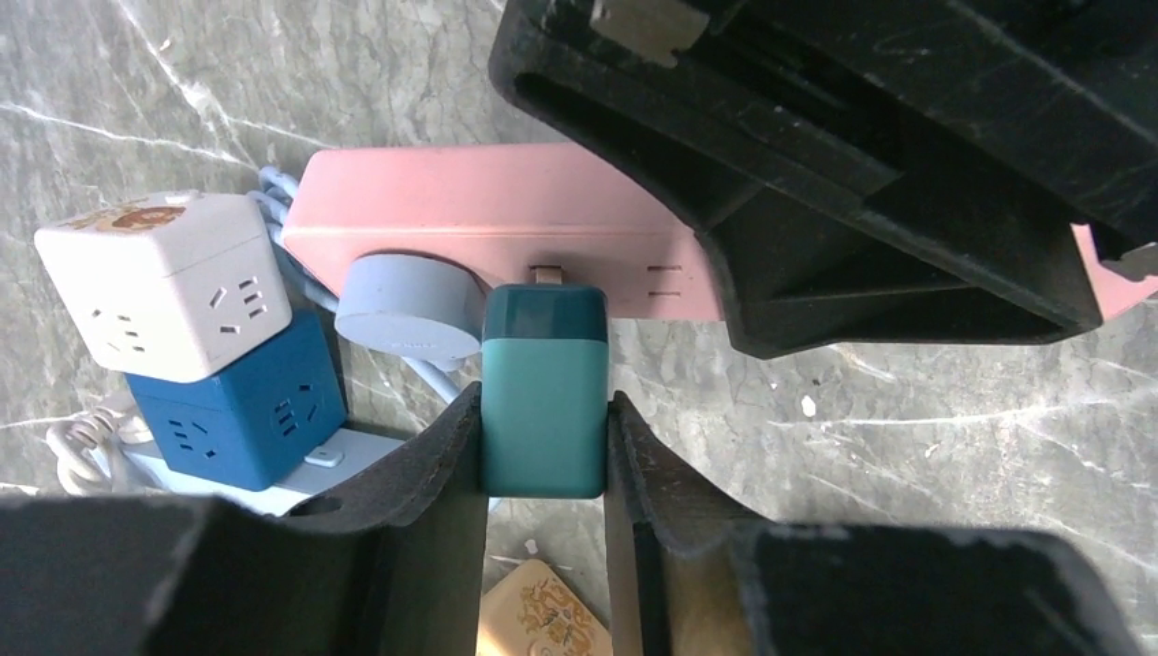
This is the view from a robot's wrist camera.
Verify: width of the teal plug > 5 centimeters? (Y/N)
N

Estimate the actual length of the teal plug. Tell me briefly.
4.3 centimeters end to end.

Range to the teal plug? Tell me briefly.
12.1 centimeters, roughly.

